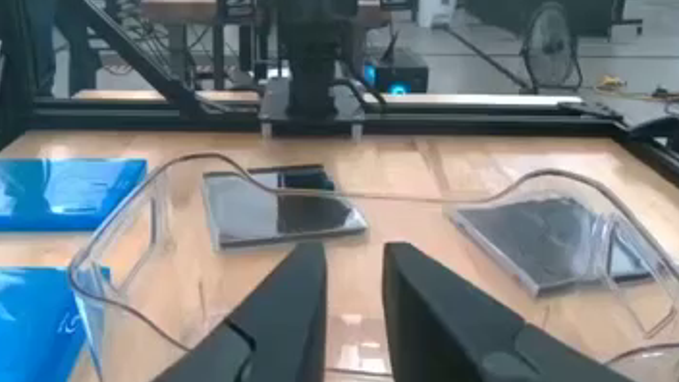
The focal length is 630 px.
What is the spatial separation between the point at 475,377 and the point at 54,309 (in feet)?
1.241

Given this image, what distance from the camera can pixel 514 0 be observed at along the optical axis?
15.635 ft

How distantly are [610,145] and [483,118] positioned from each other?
14.7 cm

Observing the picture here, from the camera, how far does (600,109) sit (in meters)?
0.812

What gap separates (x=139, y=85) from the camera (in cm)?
84.3

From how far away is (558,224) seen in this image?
1.786ft

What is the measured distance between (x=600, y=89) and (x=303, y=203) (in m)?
3.947

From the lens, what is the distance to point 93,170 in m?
0.591

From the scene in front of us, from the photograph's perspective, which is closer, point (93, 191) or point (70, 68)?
point (93, 191)

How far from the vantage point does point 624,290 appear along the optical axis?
0.453 meters

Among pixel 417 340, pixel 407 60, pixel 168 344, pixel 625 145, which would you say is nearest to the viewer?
pixel 417 340

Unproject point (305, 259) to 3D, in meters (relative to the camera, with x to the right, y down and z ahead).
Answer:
(-0.005, 0.010, 0.095)

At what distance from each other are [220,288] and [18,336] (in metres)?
0.131

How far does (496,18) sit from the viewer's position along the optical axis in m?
4.915

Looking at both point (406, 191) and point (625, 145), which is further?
point (625, 145)

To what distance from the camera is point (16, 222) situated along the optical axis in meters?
0.498

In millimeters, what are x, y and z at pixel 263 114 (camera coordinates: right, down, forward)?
(-90, -90, 726)

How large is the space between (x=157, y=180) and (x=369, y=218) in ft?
0.680

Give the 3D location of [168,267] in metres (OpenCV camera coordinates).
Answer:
(-0.126, 0.056, 0.455)

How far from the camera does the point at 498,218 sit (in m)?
0.547

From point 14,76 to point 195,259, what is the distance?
1.339ft

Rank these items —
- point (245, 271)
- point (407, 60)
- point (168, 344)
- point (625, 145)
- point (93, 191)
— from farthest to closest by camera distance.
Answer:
point (407, 60) → point (625, 145) → point (93, 191) → point (245, 271) → point (168, 344)
